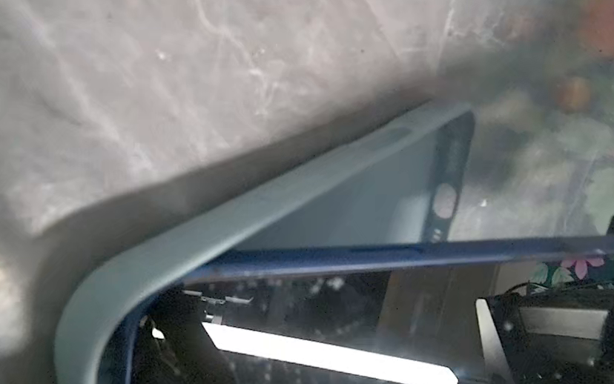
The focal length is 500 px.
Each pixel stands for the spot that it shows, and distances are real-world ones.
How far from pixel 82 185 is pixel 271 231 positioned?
47 mm

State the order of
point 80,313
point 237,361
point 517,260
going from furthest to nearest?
1. point 517,260
2. point 237,361
3. point 80,313

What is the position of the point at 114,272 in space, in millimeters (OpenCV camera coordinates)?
(-34, 14, 83)

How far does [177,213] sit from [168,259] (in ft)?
0.040

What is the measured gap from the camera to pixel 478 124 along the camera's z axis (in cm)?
22.0

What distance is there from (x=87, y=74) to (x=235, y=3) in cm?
3.3

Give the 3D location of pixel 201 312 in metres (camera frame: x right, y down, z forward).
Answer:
(-0.020, 0.021, 0.092)

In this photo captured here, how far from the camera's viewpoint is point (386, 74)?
0.147 m

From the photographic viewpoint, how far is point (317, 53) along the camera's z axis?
11.8 centimetres

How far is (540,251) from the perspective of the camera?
147mm

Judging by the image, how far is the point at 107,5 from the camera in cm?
7.0

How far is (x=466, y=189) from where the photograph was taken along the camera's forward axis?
0.234m

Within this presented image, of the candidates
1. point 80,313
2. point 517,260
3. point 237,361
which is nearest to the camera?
point 80,313

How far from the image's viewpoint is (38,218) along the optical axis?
0.233 feet

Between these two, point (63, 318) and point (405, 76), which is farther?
point (405, 76)

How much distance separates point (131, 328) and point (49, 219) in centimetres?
2.3

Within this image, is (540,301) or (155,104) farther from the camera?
(540,301)

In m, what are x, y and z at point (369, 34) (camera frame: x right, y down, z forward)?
(0.014, -0.037, 0.134)

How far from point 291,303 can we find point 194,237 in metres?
0.025

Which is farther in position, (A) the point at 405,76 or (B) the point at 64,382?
(A) the point at 405,76

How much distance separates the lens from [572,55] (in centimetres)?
29.5

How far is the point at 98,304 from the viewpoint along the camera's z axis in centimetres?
7.9

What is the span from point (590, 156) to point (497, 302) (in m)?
0.327
